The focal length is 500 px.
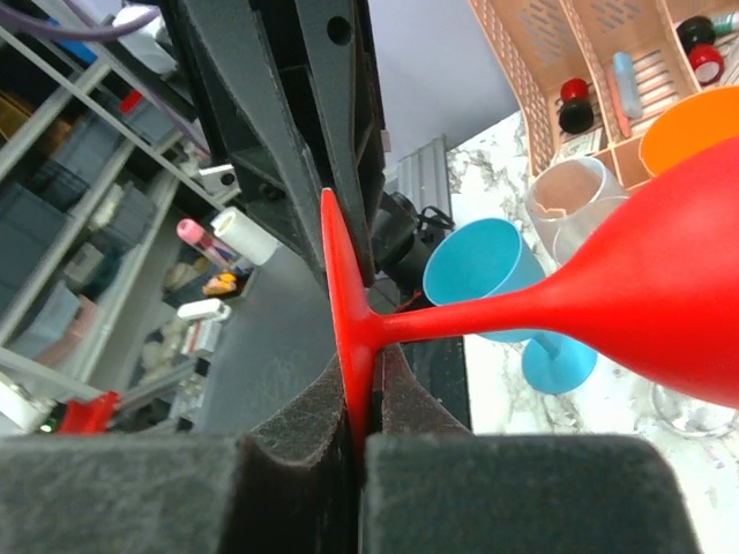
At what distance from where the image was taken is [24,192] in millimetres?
2008

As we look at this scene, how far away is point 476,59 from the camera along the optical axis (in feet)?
2.411

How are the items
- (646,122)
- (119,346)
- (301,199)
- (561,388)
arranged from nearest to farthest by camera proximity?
(301,199)
(561,388)
(646,122)
(119,346)

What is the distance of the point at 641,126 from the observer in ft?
1.849

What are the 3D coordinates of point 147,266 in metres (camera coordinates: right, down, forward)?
(-1.197, -0.059, 2.758)

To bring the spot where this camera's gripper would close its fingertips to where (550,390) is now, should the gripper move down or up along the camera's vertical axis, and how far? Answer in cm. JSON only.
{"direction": "down", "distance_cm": 8.6}

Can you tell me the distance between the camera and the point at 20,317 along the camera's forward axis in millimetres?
1845

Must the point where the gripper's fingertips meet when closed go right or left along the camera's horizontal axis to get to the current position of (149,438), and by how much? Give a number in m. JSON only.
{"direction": "left", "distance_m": 0.017}

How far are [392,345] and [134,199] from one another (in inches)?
102.58

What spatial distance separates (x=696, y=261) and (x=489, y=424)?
1.327 feet

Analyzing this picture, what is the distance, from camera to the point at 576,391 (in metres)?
0.441

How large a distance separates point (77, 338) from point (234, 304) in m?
1.426

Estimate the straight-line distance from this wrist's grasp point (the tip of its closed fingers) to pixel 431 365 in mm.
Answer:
436

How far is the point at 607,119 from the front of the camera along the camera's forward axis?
49.9 cm

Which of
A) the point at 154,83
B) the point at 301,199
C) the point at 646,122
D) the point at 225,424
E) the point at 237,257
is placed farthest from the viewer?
the point at 237,257

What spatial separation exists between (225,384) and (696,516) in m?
0.685

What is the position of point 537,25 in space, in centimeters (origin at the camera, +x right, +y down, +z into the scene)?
(21.1, -31.6, 61.7)

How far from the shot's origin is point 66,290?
2.073 m

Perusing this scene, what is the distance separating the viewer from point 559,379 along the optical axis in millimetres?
455

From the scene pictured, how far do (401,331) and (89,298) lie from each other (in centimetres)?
242.9

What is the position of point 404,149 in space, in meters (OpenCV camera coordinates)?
(0.062, -0.220, 0.864)

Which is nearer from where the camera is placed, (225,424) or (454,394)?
(454,394)

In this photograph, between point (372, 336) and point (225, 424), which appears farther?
point (225, 424)

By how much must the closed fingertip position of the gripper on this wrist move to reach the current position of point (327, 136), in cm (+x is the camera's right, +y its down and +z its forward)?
(-1.5, -6.2, 0.3)

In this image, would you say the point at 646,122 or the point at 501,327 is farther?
the point at 646,122

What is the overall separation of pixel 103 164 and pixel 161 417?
1878 mm

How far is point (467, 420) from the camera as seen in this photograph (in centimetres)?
50.0
